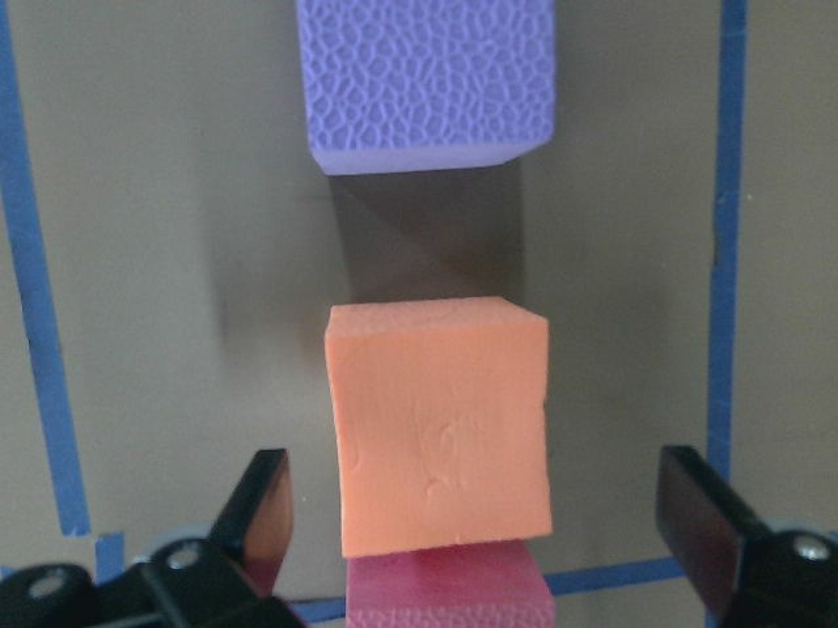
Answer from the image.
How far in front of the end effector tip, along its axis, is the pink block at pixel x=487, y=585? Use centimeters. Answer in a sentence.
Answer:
The fingertips would draw even with the pink block at pixel x=487, y=585 after a forward move of 1.5 centimeters.
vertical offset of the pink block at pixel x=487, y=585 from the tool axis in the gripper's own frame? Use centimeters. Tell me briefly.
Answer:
It's 4.7 centimeters down.
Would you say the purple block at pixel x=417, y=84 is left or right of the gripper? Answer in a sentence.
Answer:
To line up with the purple block at pixel x=417, y=84, the gripper must shift left.
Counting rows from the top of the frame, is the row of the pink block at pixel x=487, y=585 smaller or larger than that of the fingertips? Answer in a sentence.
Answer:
The row number is larger for the pink block at pixel x=487, y=585.
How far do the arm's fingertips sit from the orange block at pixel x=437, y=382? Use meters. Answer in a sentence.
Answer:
Distance from the claw tips to the orange block at pixel x=437, y=382 is estimated at 0.022 meters.
